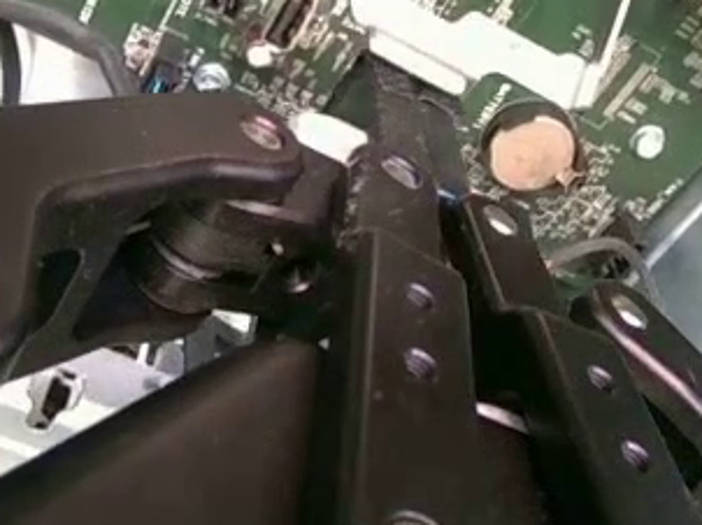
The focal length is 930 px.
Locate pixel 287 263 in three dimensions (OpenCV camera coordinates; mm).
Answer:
(-8, 0, 115)

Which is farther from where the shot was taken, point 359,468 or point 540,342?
point 540,342

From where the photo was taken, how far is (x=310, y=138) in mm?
133

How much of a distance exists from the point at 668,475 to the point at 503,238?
0.149 feet

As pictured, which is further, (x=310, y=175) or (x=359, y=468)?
(x=310, y=175)

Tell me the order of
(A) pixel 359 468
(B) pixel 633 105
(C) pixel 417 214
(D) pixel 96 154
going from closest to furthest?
(A) pixel 359 468 → (D) pixel 96 154 → (C) pixel 417 214 → (B) pixel 633 105

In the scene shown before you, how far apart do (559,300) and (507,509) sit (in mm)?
39

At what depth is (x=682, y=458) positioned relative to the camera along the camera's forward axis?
110 millimetres

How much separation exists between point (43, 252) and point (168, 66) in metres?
0.126

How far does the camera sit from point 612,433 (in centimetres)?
8.9

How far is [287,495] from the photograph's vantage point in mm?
72

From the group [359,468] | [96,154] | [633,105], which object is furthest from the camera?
[633,105]

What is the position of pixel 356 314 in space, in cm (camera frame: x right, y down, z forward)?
(0.0, 0.5, 8.6)

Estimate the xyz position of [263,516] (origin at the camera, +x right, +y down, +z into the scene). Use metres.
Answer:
(-0.006, 0.018, 0.069)

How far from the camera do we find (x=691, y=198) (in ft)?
0.723

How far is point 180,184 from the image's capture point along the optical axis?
0.327 ft

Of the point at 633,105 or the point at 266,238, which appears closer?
the point at 266,238

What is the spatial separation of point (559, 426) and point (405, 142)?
58 mm

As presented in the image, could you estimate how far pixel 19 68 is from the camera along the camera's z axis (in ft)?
0.679

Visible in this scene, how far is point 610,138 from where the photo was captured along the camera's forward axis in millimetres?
213

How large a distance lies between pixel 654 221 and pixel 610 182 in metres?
0.017

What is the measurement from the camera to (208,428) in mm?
74
